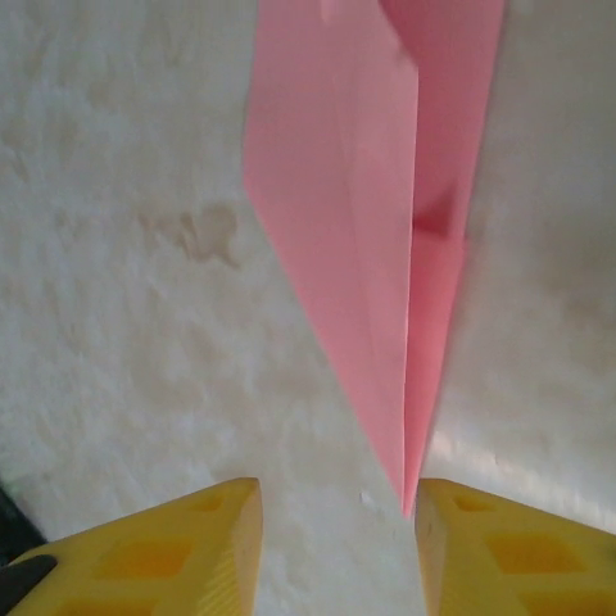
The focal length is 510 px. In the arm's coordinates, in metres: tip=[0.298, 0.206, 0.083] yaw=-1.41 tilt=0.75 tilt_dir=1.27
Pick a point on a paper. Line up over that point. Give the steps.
Paper: at (368, 89)
Where the gripper would land: (496, 406)
Offset right in the image ≈ -0.044 m
Offset up in the image ≈ 0.096 m
Image right, in the arm's axes = (cos(yaw), sin(yaw)) = (cos(-1.41), sin(-1.41)) = (0.160, -0.987)
Image up, in the arm's axes = (-sin(yaw), cos(yaw)) = (0.987, 0.160)
Move = offset right × image right + offset up × image up = -0.044 × (0.160, -0.987) + 0.096 × (0.987, 0.160) = (0.088, 0.059) m
Goal = tip + move = (0.298, 0.206) + (0.088, 0.059) = (0.386, 0.265) m
Length of the move = √(0.088² + 0.059²) = 0.106 m
Lined up already (within 0.02 m)? 0.106 ≥ 0.02, so no
